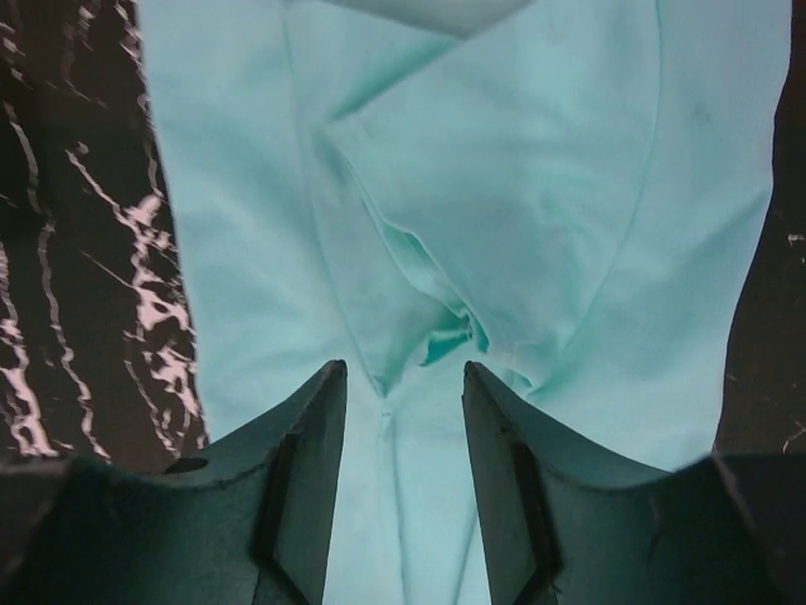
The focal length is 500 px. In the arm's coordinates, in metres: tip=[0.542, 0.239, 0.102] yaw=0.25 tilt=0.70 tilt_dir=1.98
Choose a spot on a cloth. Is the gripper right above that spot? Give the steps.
Cloth: at (524, 189)
Going straight down, the gripper lands at: (428, 317)
Error right in the picture ≈ 0.042 m
Error up in the picture ≈ 0.058 m
Picture right, in the arm's axes = (cos(yaw), sin(yaw)) = (cos(0.25), sin(0.25)) = (0.969, 0.247)
Picture up, in the arm's axes = (-sin(yaw), cos(yaw)) = (-0.247, 0.969)
Move = error right · picture right + error up · picture up = 0.042 · (0.969, 0.247) + 0.058 · (-0.247, 0.969) = (0.026, 0.067) m
New position = tip + move = (0.542, 0.239) + (0.026, 0.067) = (0.568, 0.306) m
Distance to move = √(0.026² + 0.067²) = 0.072 m
Lined up (within 0.02 m)? 0.072 ≥ 0.02, so no
